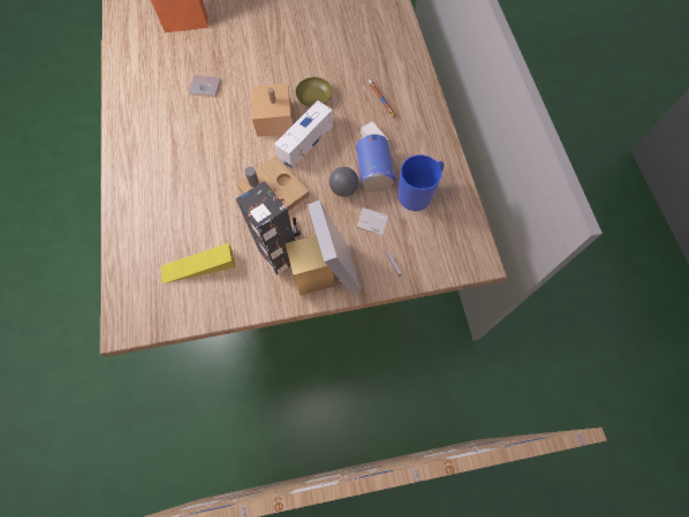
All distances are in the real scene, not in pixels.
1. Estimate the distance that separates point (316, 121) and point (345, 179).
approximately 170 mm
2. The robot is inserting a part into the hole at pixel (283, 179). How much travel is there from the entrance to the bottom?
approximately 14 mm
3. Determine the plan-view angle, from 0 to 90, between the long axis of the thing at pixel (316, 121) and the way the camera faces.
approximately 39°
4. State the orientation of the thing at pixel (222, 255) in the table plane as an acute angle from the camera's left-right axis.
approximately 14°
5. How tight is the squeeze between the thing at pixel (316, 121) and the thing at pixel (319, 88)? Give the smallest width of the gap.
approximately 17 mm
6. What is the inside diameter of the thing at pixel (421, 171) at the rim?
approximately 80 mm
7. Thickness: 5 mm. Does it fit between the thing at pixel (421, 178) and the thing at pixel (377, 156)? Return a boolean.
true
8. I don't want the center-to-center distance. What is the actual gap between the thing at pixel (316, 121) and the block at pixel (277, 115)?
approximately 19 mm
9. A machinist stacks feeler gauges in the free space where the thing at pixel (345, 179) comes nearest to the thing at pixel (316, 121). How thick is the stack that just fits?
approximately 97 mm
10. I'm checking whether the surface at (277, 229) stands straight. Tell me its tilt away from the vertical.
approximately 0°
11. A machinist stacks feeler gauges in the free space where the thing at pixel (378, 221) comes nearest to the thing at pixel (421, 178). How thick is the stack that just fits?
approximately 41 mm
